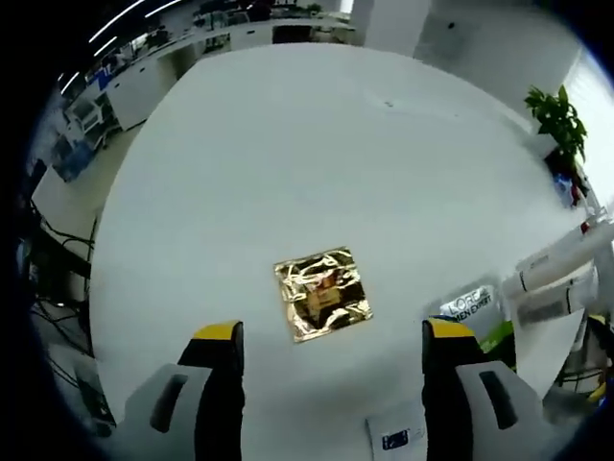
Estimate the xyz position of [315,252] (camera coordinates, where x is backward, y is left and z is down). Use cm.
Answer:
(-16.7, 1.0, 1.3)

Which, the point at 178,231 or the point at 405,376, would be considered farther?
the point at 178,231

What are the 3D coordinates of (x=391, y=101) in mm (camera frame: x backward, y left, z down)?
(-307, -121, -254)

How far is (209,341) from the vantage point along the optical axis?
0.07 m

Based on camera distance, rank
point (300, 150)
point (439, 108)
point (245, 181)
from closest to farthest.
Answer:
1. point (245, 181)
2. point (300, 150)
3. point (439, 108)

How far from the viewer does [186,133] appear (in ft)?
0.71

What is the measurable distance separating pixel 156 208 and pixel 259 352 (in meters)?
0.18

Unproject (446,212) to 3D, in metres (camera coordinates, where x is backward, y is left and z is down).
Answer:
(-0.204, -0.137, -0.027)

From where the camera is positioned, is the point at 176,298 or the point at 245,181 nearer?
the point at 176,298

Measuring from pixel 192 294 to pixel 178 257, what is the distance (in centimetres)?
3.8

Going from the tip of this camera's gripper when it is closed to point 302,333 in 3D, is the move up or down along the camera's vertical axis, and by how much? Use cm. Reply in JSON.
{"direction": "down", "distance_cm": 2.1}

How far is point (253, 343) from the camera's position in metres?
0.13

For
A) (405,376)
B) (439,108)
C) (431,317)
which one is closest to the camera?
(405,376)

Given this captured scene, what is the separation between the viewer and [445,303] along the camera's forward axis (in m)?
0.16

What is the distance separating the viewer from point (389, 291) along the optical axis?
0.16m

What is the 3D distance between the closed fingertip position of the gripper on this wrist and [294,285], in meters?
0.04

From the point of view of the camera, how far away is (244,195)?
0.18 m

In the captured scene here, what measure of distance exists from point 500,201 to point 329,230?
0.29m

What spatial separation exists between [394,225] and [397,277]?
5.1 centimetres

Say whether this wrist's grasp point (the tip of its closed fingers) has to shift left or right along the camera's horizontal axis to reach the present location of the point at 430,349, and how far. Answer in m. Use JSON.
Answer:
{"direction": "right", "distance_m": 0.048}

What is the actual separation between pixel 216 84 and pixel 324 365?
506mm

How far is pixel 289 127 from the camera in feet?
0.76

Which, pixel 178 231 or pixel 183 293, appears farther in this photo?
pixel 178 231

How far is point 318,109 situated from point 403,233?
0.22 m

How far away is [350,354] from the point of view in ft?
0.44

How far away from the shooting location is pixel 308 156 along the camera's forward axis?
21.2 cm

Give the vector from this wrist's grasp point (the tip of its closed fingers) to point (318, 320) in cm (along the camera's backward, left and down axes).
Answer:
(-2.0, 0.4, 1.2)
